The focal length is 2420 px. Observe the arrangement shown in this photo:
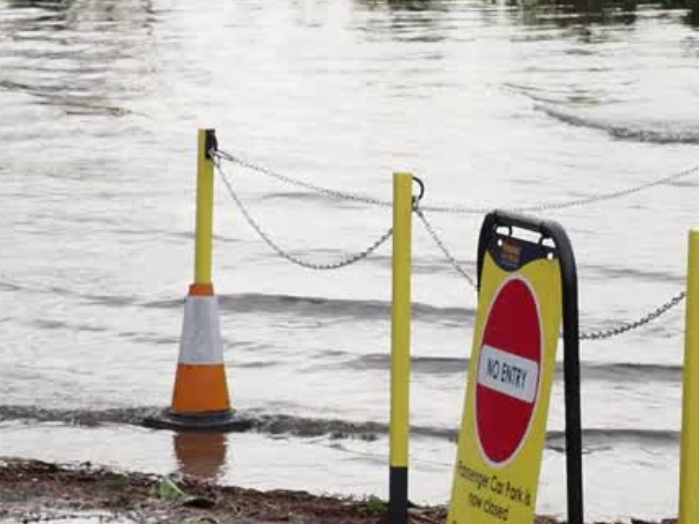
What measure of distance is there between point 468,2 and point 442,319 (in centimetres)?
2485

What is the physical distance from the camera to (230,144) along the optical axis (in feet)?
69.2

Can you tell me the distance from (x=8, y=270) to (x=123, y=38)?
16203 mm

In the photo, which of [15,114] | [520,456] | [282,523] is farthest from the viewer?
[15,114]

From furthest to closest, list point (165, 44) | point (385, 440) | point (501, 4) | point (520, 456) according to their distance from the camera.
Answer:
point (501, 4), point (165, 44), point (385, 440), point (520, 456)

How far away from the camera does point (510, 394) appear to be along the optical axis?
6.83 m

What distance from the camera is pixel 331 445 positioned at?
34.8 feet

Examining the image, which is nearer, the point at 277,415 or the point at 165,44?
the point at 277,415

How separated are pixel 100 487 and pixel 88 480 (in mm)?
119

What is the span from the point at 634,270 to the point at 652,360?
8.00 feet

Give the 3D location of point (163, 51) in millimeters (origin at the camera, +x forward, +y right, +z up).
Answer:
(29160, -2222, 2527)

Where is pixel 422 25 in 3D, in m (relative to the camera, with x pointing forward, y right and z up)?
(33.60, 1.02, 3.29)

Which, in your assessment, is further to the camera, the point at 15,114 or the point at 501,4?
the point at 501,4

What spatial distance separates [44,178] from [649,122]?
6.56 m

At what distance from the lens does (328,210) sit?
17329 millimetres

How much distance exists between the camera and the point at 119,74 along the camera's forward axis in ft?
86.8

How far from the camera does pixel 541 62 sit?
93.1 ft

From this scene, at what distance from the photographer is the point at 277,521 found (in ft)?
29.2

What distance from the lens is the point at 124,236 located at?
16.1 m

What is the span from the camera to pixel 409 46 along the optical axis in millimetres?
30361

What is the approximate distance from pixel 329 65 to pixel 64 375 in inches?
637

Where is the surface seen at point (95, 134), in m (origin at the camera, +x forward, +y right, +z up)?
(21.53, -2.25, 1.13)

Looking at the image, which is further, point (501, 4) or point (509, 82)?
point (501, 4)
